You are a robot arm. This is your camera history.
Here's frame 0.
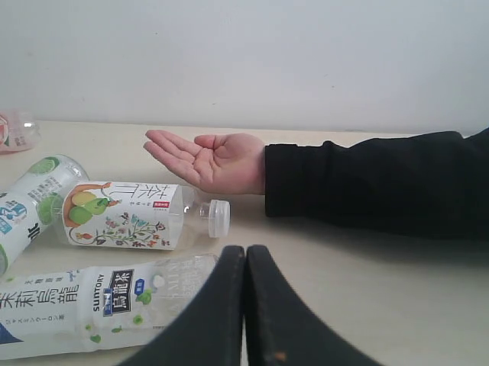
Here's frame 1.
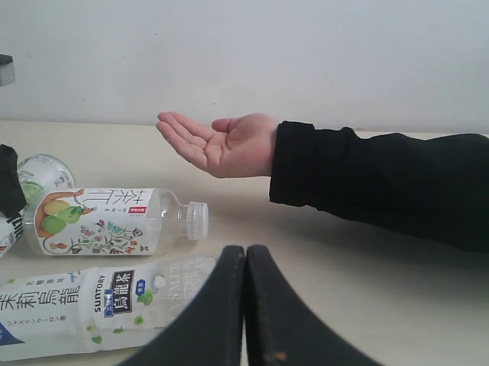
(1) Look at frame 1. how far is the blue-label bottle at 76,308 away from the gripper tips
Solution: The blue-label bottle at 76,308 is 209 mm away.
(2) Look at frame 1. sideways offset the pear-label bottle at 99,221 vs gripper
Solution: That's 138 mm left.
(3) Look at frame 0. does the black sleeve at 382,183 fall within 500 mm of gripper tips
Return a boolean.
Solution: true
